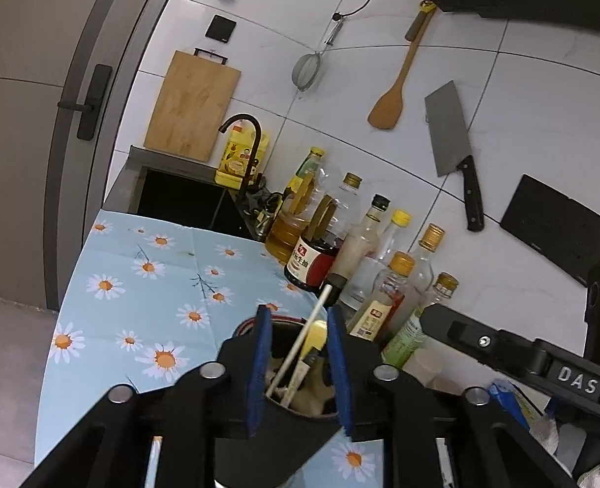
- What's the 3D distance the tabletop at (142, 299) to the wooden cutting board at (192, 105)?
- 792 mm
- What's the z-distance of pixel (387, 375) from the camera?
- 79 mm
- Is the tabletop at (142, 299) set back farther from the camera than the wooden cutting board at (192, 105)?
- no
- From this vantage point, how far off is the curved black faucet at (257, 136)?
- 959 mm
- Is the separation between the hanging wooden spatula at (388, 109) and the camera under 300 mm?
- no
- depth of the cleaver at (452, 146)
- 461 mm
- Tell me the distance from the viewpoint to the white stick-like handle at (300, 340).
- 245 mm
